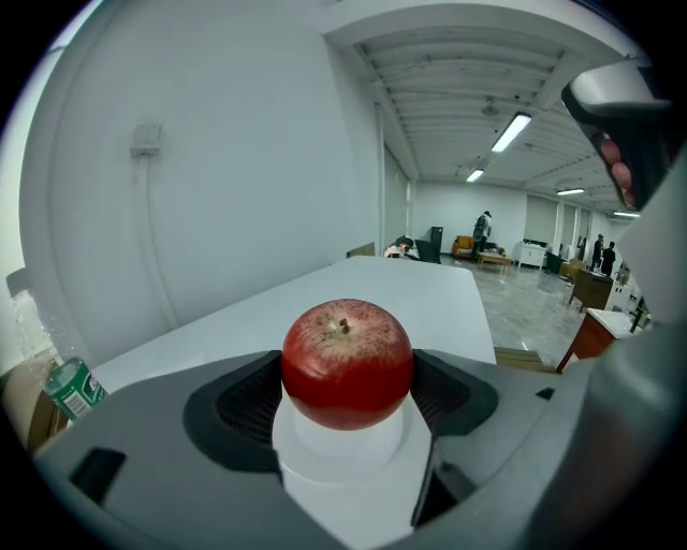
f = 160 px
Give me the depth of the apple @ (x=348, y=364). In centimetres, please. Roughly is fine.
6 centimetres
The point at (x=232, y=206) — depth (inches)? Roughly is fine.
18 inches
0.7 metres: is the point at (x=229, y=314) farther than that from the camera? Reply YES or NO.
NO
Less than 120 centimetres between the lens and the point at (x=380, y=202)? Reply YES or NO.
NO
